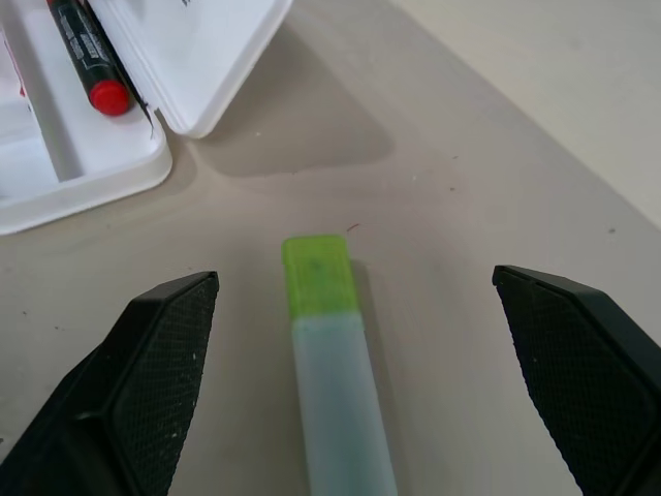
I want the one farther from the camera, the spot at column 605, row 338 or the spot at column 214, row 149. spot at column 214, row 149
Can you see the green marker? yes
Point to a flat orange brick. no flat orange brick in view
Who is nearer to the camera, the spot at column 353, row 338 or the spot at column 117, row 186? spot at column 353, row 338
